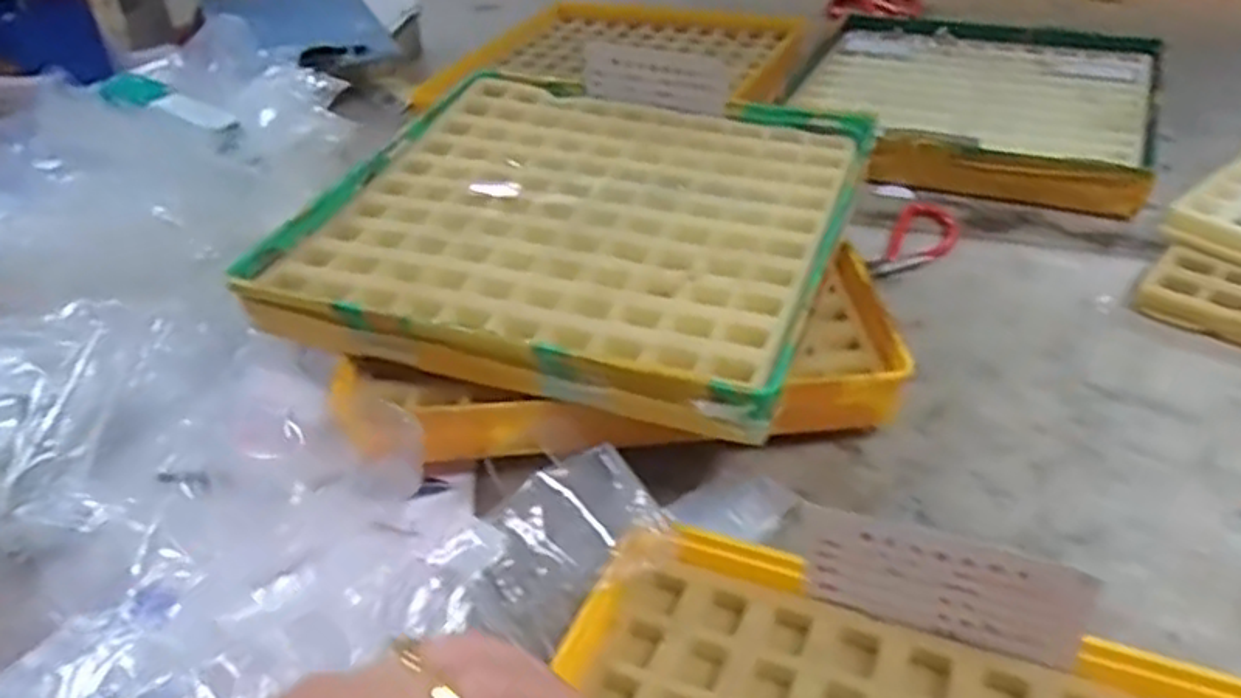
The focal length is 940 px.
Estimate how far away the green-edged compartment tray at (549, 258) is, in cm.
51.4
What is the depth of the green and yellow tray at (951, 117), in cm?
75.4
